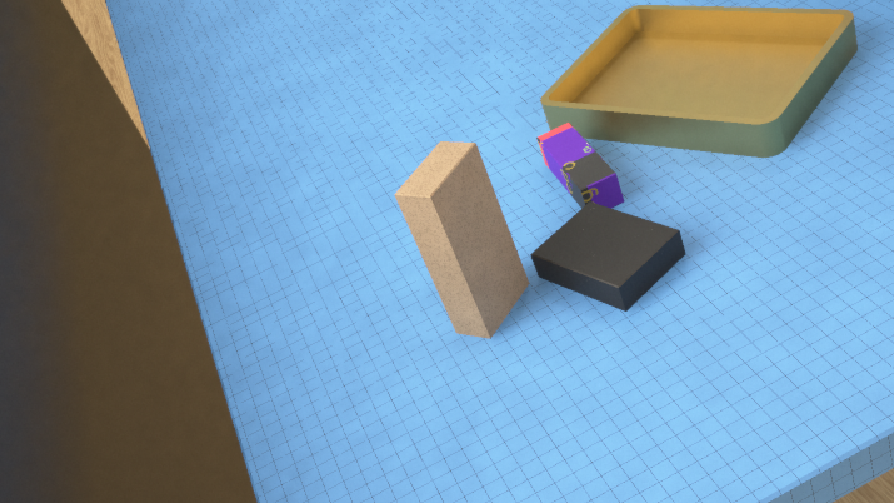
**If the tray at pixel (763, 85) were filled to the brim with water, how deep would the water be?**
2 centimetres

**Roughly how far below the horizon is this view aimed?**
34°

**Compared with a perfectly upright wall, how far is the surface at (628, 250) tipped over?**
90°

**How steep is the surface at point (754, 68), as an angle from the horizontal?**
0°

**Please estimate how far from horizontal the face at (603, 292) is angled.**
90°

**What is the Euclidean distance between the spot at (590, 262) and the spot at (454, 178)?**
11 centimetres

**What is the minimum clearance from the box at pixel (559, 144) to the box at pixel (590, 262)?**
1 centimetre

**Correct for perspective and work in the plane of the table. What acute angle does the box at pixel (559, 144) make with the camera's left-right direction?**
73°

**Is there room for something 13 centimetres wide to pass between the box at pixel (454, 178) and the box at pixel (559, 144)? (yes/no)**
No

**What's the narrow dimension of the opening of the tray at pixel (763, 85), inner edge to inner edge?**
14 centimetres

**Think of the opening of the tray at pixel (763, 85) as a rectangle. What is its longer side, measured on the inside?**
19 centimetres

